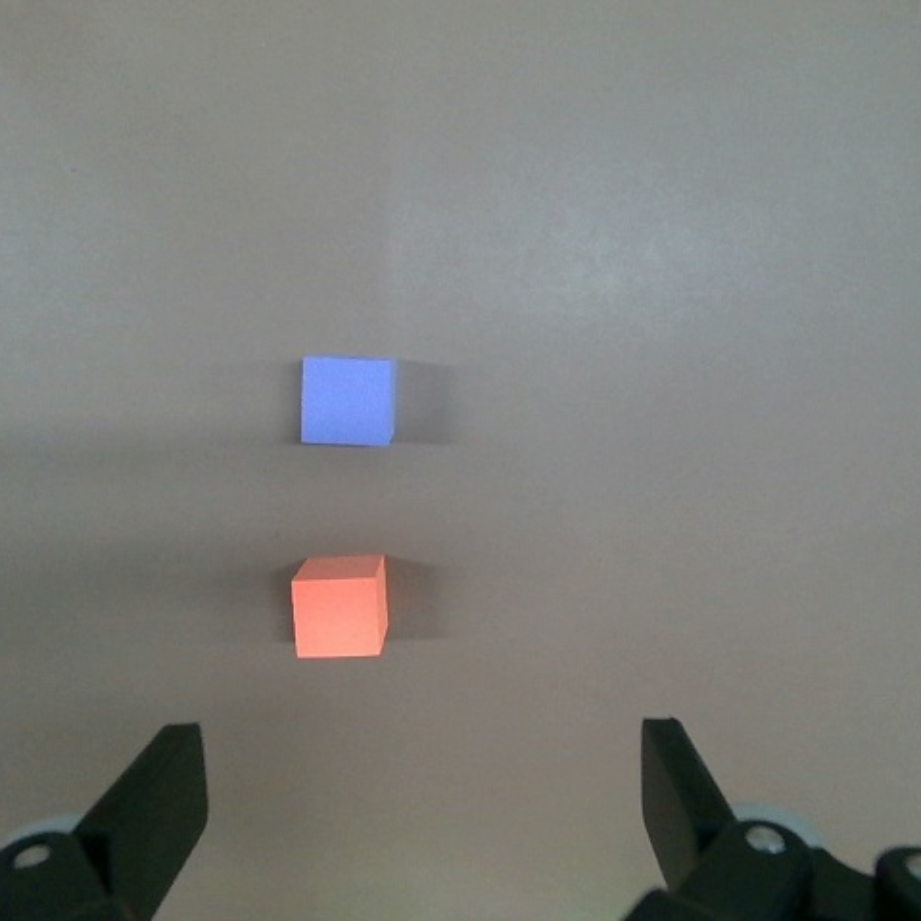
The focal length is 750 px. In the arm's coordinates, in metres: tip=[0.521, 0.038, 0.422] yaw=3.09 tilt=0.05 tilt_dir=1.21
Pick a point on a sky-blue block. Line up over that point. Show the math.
Sky-blue block: at (346, 392)
Going straight down, the gripper lands at: (461, 454)
Offset right in the picture ≈ -0.077 m
Offset up in the picture ≈ 0.053 m
Picture right, in the arm's axes = (cos(yaw), sin(yaw)) = (cos(3.09), sin(3.09)) = (-0.999, 0.052)
Picture up, in the arm's axes = (-sin(yaw), cos(yaw)) = (-0.052, -0.999)
Move = offset right × picture right + offset up × picture up = -0.077 × (-0.999, 0.052) + 0.053 × (-0.052, -0.999) = (0.074, -0.057) m
Goal = tip + move = (0.521, 0.038) + (0.074, -0.057) = (0.595, -0.019) m
Length of the move = √(0.074² + (-0.057)²) = 0.093 m
Lined up already (within 0.02 m)? 0.093 ≥ 0.02, so no
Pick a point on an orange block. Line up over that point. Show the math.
Orange block: at (338, 590)
Going straight down, the gripper lands at: (461, 454)
Offset right in the picture ≈ -0.089 m
Offset up in the picture ≈ -0.090 m
Picture right, in the arm's axes = (cos(yaw), sin(yaw)) = (cos(3.09), sin(3.09)) = (-0.999, 0.052)
Picture up, in the arm's axes = (-sin(yaw), cos(yaw)) = (-0.052, -0.999)
Move = offset right × picture right + offset up × picture up = -0.089 × (-0.999, 0.052) + (-0.090) × (-0.052, -0.999) = (0.094, 0.085) m
Goal = tip + move = (0.521, 0.038) + (0.094, 0.085) = (0.615, 0.123) m
Length of the move = √(0.094² + 0.085²) = 0.127 m
Lined up already (within 0.02 m)? 0.127 ≥ 0.02, so no
